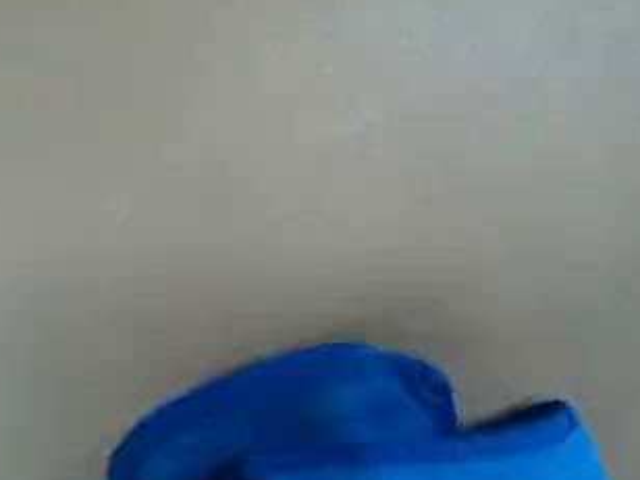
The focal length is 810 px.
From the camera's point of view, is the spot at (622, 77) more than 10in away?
Nope.

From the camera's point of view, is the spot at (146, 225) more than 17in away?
Nope.

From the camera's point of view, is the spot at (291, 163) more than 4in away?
Yep.

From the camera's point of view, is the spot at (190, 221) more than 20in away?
Nope.

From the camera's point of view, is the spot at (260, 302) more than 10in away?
Nope.

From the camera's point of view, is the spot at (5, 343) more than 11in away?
Nope.

